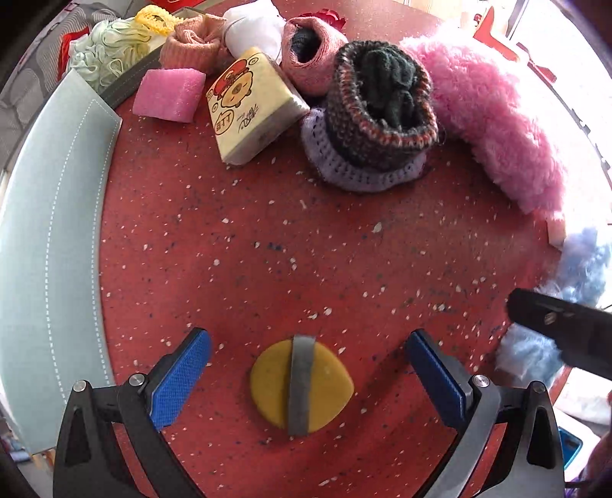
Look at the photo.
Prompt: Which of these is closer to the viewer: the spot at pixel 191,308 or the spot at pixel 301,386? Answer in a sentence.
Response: Out of the spot at pixel 191,308 and the spot at pixel 301,386, closest to the camera is the spot at pixel 301,386.

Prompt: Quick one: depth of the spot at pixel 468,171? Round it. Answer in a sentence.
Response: The estimated depth of the spot at pixel 468,171 from the camera is 13 cm.

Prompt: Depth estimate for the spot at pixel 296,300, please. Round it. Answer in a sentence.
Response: Measured from the camera, the spot at pixel 296,300 is 13 cm away.

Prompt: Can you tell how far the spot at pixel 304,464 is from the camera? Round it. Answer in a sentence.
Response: The spot at pixel 304,464 appears at a camera distance of 10 cm.

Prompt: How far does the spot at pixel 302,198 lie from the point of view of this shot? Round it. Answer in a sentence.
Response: Relative to the camera, the spot at pixel 302,198 sits at a depth of 13 cm.

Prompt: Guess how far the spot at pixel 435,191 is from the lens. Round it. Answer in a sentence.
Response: In this image, the depth of the spot at pixel 435,191 is roughly 13 cm.

